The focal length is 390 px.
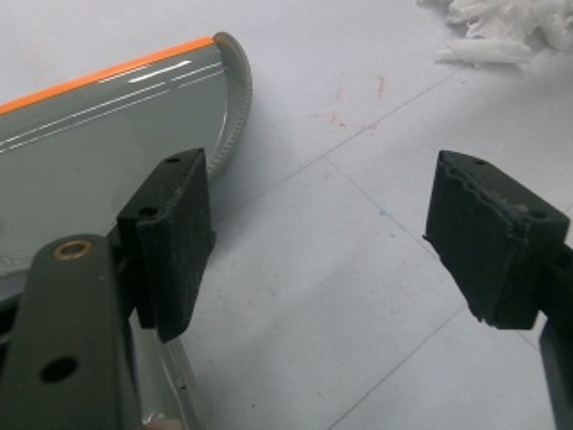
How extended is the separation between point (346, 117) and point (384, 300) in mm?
102

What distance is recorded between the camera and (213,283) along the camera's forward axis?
15.9cm

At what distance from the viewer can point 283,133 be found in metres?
0.203

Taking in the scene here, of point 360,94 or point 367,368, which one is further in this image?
point 360,94

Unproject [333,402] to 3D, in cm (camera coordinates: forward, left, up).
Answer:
(13.2, -1.6, -6.4)

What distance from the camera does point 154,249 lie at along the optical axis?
0.254 feet

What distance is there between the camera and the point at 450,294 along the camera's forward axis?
0.149 m

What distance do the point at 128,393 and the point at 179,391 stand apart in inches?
3.72

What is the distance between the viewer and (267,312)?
0.151 meters

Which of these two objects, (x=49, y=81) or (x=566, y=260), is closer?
(x=566, y=260)

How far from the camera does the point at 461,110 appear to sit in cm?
20.3

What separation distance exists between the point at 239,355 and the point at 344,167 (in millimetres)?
98

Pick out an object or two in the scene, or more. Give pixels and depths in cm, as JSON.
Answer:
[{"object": "scraps", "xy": [547, 29], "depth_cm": 23.1}]

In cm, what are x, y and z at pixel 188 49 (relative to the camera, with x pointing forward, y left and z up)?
(24.2, 6.0, 10.3)

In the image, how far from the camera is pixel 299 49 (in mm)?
242

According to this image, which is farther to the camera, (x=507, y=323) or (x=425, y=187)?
(x=425, y=187)

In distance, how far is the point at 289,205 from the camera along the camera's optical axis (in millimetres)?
178

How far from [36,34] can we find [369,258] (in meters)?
0.274
